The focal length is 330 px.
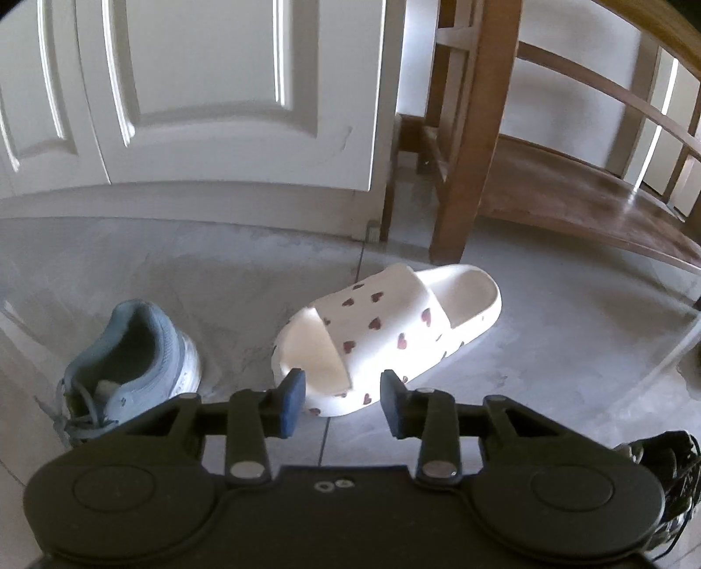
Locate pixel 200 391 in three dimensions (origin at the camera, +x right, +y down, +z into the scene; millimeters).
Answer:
(-130, 82, 265)

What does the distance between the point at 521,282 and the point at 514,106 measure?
0.416 meters

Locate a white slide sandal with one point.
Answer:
(386, 333)

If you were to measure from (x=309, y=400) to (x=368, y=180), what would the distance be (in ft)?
0.765

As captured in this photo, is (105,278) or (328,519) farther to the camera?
(105,278)

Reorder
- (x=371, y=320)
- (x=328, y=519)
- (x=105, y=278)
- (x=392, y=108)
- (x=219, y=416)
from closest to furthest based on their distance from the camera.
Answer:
(x=328, y=519)
(x=219, y=416)
(x=371, y=320)
(x=392, y=108)
(x=105, y=278)

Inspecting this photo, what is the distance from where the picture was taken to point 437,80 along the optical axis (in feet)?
1.430

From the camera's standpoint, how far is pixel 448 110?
1.211 ft

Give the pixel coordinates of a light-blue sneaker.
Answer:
[132,355]

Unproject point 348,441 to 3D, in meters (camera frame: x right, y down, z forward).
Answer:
(0.002, 0.113, 0.244)

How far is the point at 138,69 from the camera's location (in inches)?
9.91

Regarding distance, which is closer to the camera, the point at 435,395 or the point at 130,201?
the point at 435,395

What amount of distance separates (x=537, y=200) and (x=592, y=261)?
0.649 feet

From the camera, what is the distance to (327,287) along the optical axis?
1.167ft

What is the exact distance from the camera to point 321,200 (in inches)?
15.18

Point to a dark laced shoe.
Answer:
[662,464]

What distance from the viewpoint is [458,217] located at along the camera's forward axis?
33.7cm

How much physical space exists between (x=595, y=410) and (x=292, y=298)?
35.1cm

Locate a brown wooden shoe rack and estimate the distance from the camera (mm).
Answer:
(570, 206), 343 mm

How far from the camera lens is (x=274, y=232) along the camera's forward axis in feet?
1.377

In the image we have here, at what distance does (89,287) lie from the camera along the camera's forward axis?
34.3 centimetres
